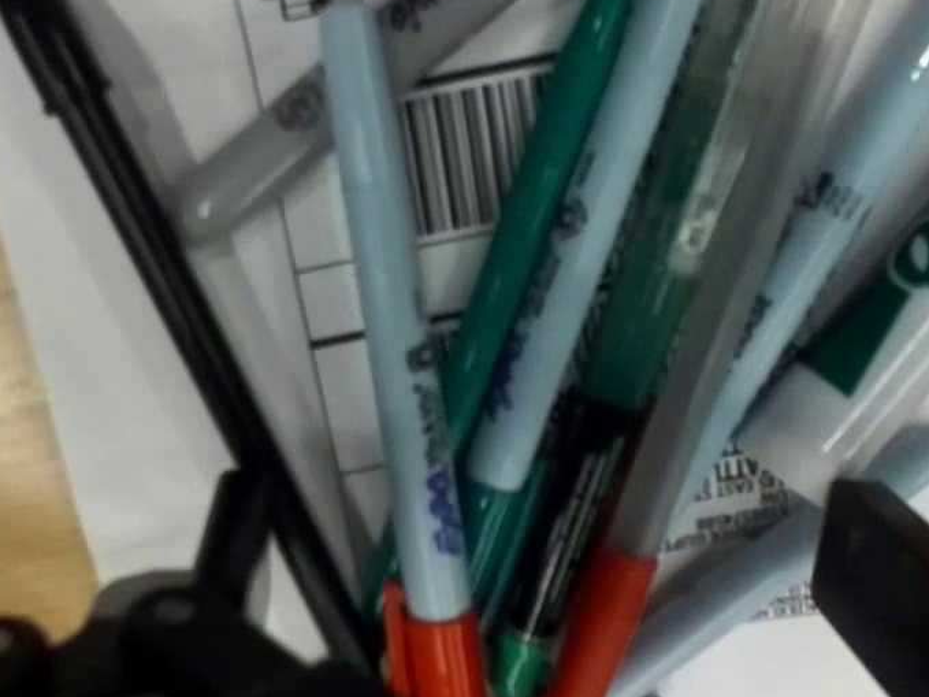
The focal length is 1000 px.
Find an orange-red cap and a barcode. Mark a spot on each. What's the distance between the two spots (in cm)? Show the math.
Orange-red cap: pixel (613, 588), depth ≈ 16.3 cm
Barcode: pixel (467, 115), depth ≈ 15.6 cm
Difference across the image ≈ 7.9 cm
Depth difference = 16.3 - 15.6 = 0.7 cm
Straight-line distance = sqrt(difference across the image^2 + depth difference^2) = sqrt(7.9^2 + 0.7^2) = 7.9 cm
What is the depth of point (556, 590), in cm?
16.6
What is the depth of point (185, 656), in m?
0.105
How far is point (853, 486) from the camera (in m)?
0.151
